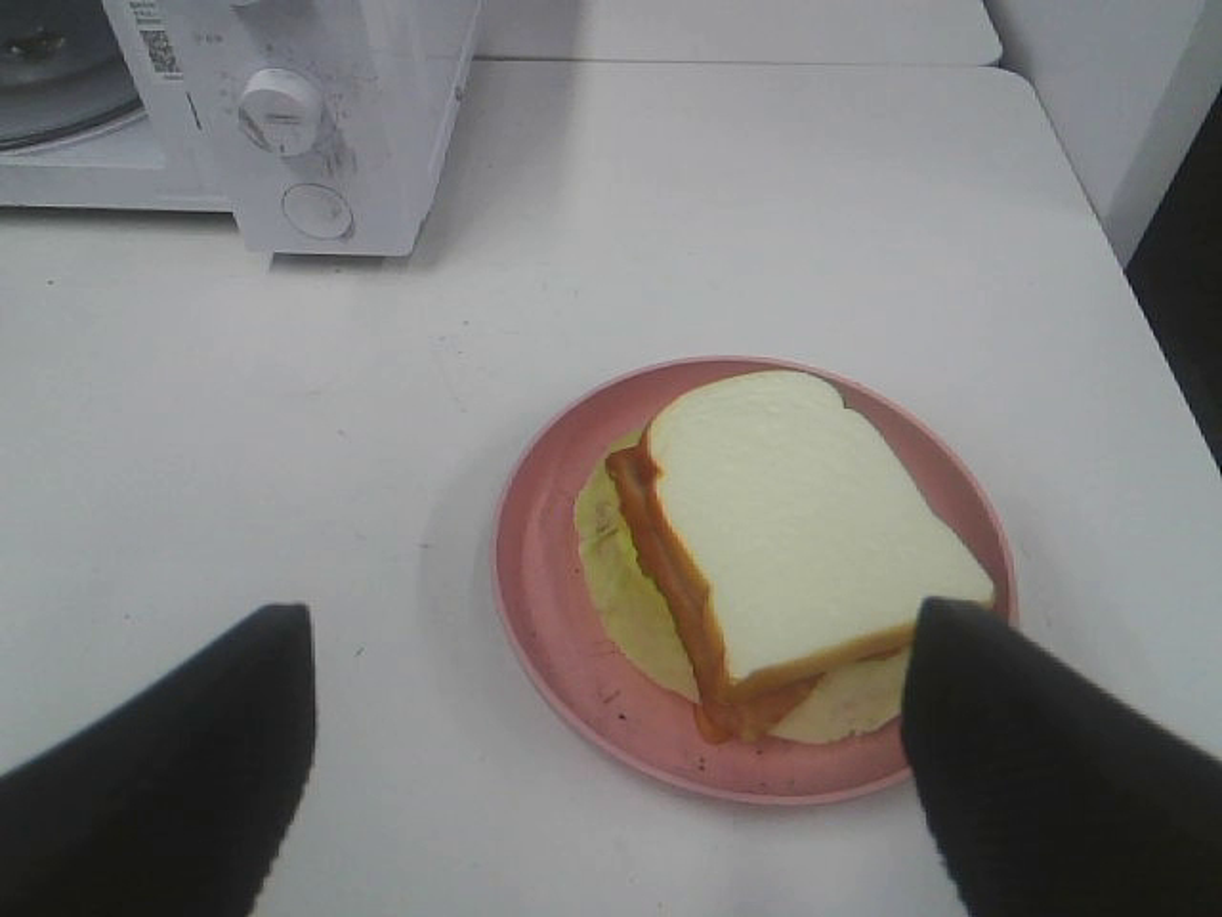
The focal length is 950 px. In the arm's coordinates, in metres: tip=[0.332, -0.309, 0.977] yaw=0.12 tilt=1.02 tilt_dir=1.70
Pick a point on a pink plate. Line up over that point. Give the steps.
Pink plate: pixel (608, 702)
Going straight down, the gripper lands: below the image
Offset right in the image ≈ 0.003 m
Offset up in the image ≈ 0.089 m
Image right, in the arm's axes = (cos(yaw), sin(yaw)) = (cos(0.12), sin(0.12)) = (0.993, 0.120)
Image up, in the arm's axes = (-sin(yaw), cos(yaw)) = (-0.120, 0.993)
Move = offset right * image right + offset up * image up = 0.003 * (0.993, 0.120) + 0.089 * (-0.120, 0.993) = (-0.008, 0.089) m
New position = tip + move = (0.332, -0.309) + (-0.008, 0.089) = (0.324, -0.220) m
Length of the move = sqrt((-0.008)^2 + 0.089^2) = 0.089 m
Already lined up (within 0.02 m)? 0.089 >= 0.02, so no
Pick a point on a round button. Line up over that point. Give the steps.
Round button: pixel (316, 209)
Going straight down, the gripper lands: below the image
Offset right in the image ≈ -0.149 m
Offset up in the image ≈ 0.349 m
Image right, in the arm's axes = (cos(yaw), sin(yaw)) = (cos(0.12), sin(0.12)) = (0.993, 0.120)
Image up, in the arm's axes = (-sin(yaw), cos(yaw)) = (-0.120, 0.993)
Move = offset right * image right + offset up * image up = -0.149 * (0.993, 0.120) + 0.349 * (-0.120, 0.993) = (-0.190, 0.329) m
New position = tip + move = (0.332, -0.309) + (-0.190, 0.329) = (0.142, 0.020) m
Length of the move = sqrt((-0.190)^2 + 0.329^2) = 0.380 m
Already lined up (within 0.02 m)? 0.380 >= 0.02, so no
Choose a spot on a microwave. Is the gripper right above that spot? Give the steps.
Microwave: pixel (298, 115)
Going straight down, the gripper lands: below the image
Offset right in the image ≈ -0.140 m
Offset up in the image ≈ 0.339 m
Image right, in the arm's axes = (cos(yaw), sin(yaw)) = (cos(0.12), sin(0.12)) = (0.993, 0.120)
Image up, in the arm's axes = (-sin(yaw), cos(yaw)) = (-0.120, 0.993)
Move = offset right * image right + offset up * image up = -0.140 * (0.993, 0.120) + 0.339 * (-0.120, 0.993) = (-0.180, 0.320) m
New position = tip + move = (0.332, -0.309) + (-0.180, 0.320) = (0.152, 0.011) m
Length of the move = sqrt((-0.180)^2 + 0.320^2) = 0.367 m
Lined up (within 0.02 m)? 0.367 >= 0.02, so no
